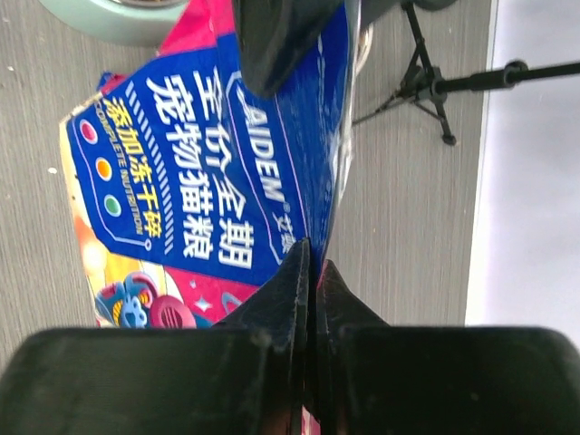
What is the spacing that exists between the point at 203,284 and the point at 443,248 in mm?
445

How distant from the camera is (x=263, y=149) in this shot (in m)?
0.142

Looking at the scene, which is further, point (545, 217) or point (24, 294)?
point (545, 217)

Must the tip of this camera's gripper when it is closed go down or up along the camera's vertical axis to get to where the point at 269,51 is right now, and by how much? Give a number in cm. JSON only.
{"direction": "up", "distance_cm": 6.1}

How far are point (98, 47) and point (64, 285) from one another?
20.6 cm

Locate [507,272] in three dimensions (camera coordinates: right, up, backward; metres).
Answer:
(0.318, -0.080, -0.544)

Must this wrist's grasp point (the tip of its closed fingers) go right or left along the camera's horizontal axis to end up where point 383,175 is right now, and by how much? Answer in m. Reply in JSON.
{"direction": "right", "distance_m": 0.107}

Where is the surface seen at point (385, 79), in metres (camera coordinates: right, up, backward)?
(0.114, 0.164, -0.455)

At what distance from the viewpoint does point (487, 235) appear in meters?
0.567

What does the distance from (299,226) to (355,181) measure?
13.24 inches

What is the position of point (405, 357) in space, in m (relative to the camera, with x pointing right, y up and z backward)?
(0.010, -0.012, -0.032)

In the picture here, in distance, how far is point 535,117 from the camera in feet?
1.607

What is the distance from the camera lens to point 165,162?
0.184 m

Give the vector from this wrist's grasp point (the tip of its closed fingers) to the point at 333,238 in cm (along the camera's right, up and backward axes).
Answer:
(4.3, -0.8, -31.9)

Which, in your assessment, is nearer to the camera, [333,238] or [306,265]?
[306,265]

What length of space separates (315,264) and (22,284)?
0.329 m

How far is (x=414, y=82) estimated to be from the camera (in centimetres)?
40.1

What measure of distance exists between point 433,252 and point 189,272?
1.412 ft

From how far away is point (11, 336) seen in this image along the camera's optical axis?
35.2 centimetres

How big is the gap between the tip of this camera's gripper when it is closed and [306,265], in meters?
0.032

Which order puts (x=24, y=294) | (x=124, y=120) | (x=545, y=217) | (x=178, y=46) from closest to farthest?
(x=178, y=46), (x=124, y=120), (x=24, y=294), (x=545, y=217)

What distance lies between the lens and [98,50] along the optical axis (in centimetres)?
33.8

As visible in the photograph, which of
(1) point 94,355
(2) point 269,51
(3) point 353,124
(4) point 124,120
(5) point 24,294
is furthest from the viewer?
(3) point 353,124

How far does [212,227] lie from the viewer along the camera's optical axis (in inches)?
7.02

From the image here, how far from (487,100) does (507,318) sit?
1.050 ft

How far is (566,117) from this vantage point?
0.455 meters

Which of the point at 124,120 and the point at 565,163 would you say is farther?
the point at 565,163
